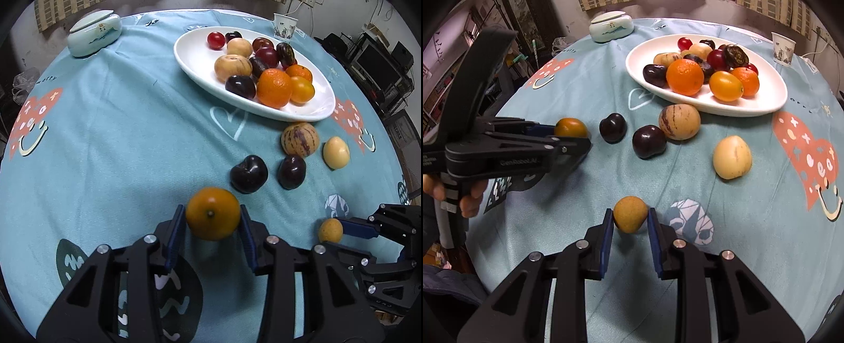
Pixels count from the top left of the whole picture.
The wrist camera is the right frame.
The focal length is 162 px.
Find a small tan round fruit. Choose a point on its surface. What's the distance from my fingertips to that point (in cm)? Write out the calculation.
Where the fingertips would meet: pixel (632, 217), depth ≈ 12.9 cm
Small tan round fruit: pixel (630, 214), depth ≈ 10.8 cm
Ahead = object depth − fingertip depth = 10.8 − 12.9 = -2.1 cm
Right of the fingertips ≈ -0.2 cm
Down from the fingertips ≈ -0.8 cm
Straight-line distance = √(ahead² + right² + down²) = √((-2.1)² + (-0.2)² + (-0.8)²) = 2.3 cm
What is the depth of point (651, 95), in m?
0.197
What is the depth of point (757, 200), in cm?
11.5
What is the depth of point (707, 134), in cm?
15.2
